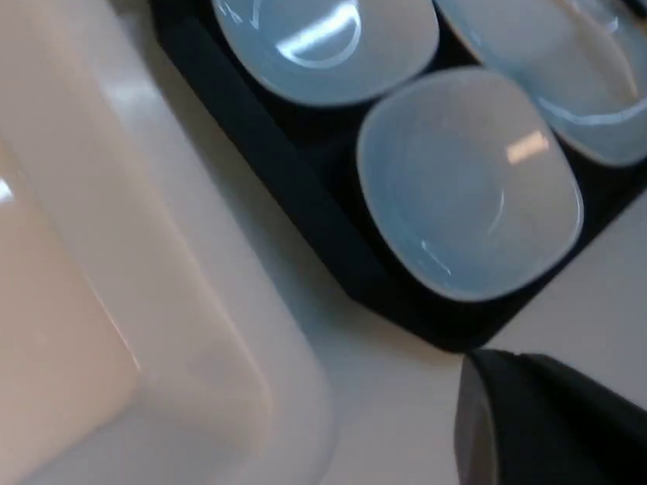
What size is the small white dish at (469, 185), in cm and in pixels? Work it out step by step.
True span ≈ 12.1 cm
Edges: (412, 84), (522, 286)
Apparent span = √((522 − 412)² + (286 − 84)²) = 230 px
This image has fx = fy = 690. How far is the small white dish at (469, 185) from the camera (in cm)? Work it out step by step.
Distance from the camera = focal length × true span / apparent span = 690 × 12.1 / 230 = 36.3 cm
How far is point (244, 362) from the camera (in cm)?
20.0
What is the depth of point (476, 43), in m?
0.40
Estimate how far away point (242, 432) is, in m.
0.20
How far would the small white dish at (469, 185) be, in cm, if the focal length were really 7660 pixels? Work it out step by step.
Distance from the camera = focal length × true span / apparent span = 7660 × 12.1 / 230 = 403.0 cm
